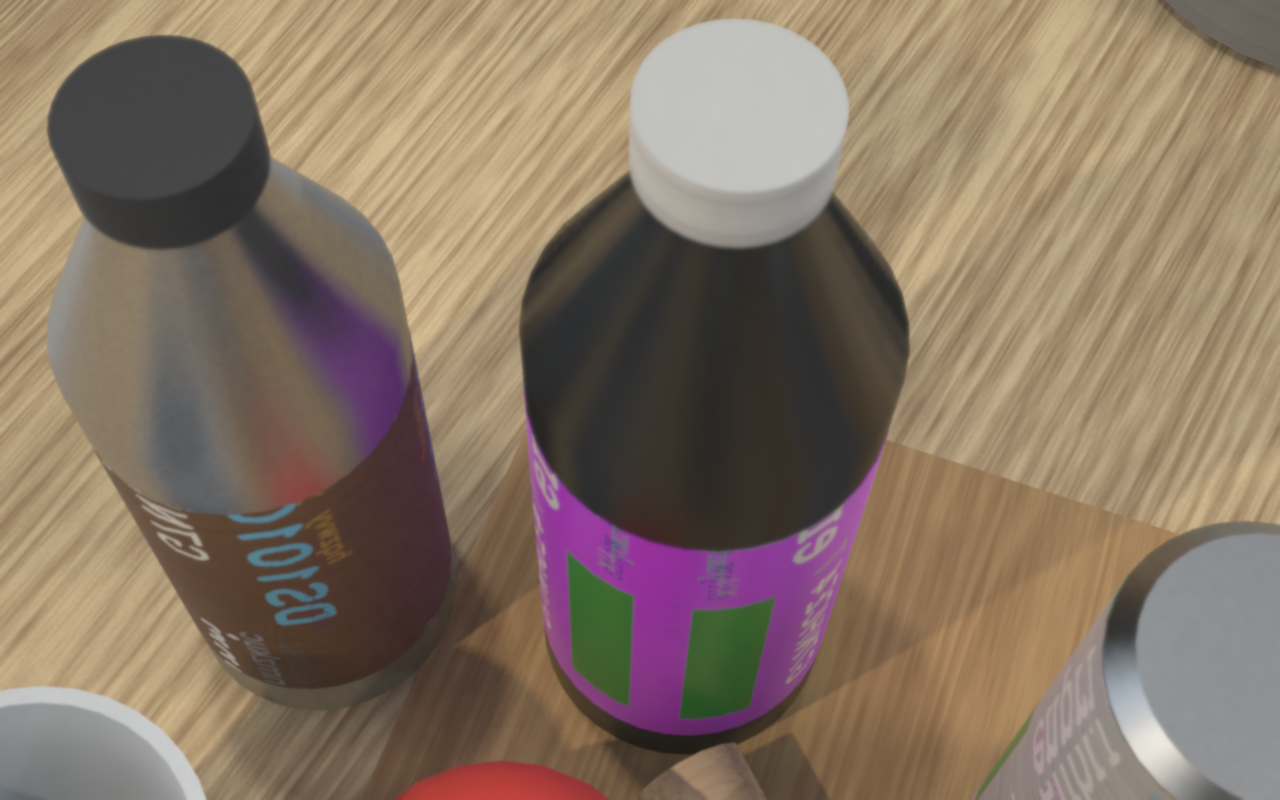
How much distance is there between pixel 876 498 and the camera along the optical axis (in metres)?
0.420

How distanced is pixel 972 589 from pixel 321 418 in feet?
0.617

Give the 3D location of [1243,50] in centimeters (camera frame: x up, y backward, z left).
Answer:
(10.0, -48.4, -17.2)

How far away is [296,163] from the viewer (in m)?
0.466

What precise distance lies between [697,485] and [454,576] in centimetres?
14.8

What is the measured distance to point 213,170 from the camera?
0.797 ft

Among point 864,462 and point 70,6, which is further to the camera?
point 70,6

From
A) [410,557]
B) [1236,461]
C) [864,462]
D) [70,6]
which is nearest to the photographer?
[864,462]

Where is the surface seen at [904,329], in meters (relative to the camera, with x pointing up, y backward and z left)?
(0.012, -0.282, -0.044)

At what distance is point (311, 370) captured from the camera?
27.8 cm

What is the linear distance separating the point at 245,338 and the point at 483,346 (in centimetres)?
17.2

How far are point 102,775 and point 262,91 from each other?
8.66 inches

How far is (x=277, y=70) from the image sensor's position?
48.1 centimetres

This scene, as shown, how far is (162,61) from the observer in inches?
9.93

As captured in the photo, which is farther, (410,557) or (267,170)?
(410,557)

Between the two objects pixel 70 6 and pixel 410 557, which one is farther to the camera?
pixel 70 6

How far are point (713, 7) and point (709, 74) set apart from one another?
26.9 centimetres

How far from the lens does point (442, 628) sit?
1.307 ft

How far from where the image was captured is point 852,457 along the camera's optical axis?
273 millimetres

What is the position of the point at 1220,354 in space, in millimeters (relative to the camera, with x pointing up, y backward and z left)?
(12, -442, -151)

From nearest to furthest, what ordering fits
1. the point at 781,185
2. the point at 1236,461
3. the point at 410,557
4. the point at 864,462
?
the point at 781,185 → the point at 864,462 → the point at 410,557 → the point at 1236,461

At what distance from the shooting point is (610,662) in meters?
0.348

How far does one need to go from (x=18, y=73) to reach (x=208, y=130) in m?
0.264
